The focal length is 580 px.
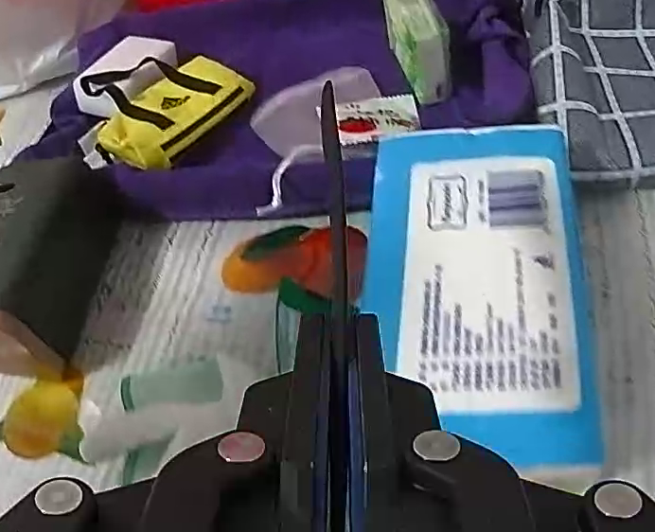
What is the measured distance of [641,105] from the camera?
0.288 meters

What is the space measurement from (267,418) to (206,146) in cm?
31.5

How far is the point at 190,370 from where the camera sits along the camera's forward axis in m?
0.284

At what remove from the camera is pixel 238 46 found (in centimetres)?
45.3

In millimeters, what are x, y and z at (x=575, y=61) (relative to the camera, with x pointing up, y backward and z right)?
(115, -300, 145)

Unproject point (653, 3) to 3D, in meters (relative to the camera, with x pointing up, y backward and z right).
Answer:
(0.168, -0.316, 0.219)

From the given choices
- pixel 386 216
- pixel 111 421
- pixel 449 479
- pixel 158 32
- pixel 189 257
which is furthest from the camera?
pixel 158 32

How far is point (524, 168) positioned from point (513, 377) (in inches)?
3.78

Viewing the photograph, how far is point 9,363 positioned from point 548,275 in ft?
0.946

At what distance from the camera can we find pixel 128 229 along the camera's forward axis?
364 millimetres

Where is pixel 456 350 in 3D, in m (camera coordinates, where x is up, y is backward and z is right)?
(-0.031, -0.202, 0.045)

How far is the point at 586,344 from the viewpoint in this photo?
191 millimetres

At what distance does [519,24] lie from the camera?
0.351m

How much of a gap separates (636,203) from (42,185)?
33.7 centimetres

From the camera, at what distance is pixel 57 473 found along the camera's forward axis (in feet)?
0.895

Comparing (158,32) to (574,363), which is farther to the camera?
(158,32)

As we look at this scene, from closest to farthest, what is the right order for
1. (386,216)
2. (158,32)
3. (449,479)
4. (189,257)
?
(449,479) → (386,216) → (189,257) → (158,32)

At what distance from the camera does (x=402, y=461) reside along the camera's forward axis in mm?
80

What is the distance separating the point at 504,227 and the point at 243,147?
0.204m

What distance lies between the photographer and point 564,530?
0.228 feet

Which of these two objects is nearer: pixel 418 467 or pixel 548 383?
pixel 418 467

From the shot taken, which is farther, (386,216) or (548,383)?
(386,216)
